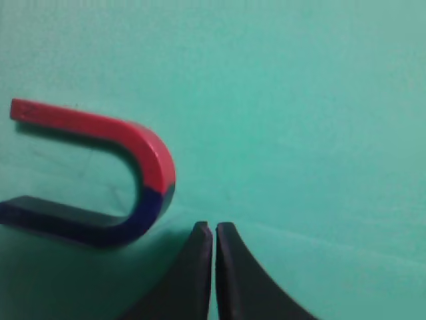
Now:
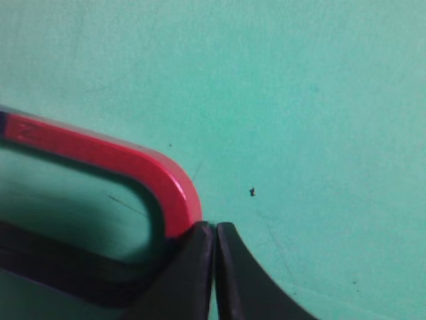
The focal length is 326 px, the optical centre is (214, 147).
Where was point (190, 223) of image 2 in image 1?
moved
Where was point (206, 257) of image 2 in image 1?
on the gripper
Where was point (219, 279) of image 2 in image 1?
on the gripper
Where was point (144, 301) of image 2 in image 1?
on the gripper
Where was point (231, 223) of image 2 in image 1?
on the gripper
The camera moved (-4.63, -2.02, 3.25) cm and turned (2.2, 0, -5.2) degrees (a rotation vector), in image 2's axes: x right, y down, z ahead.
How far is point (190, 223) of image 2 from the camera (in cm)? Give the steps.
Same point in image 1: it moved, so can't triangulate
Depth by eye ≈ 11.1 cm
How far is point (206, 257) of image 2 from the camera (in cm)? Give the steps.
Same point in image 1: it moves with the camera, so can't triangulate
Depth by eye ≈ 8.9 cm
